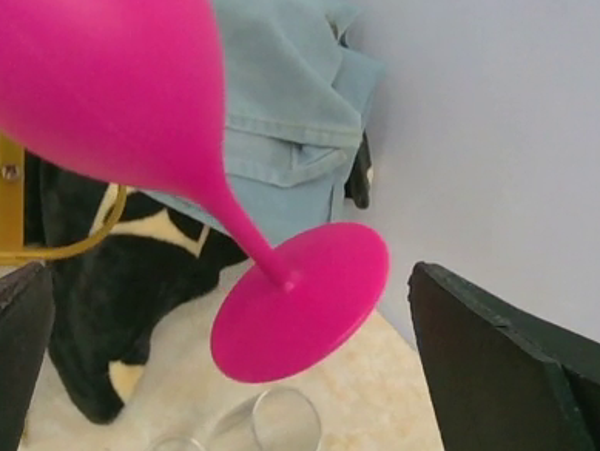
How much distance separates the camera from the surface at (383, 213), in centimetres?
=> ~72.3 centimetres
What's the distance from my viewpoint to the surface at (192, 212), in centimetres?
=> ~50.2 centimetres
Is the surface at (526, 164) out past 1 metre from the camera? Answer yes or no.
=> no
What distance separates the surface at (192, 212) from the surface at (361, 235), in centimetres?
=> ~30.2 centimetres
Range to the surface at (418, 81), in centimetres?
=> ~61.3 centimetres
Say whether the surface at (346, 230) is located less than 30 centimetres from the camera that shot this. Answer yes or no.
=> yes
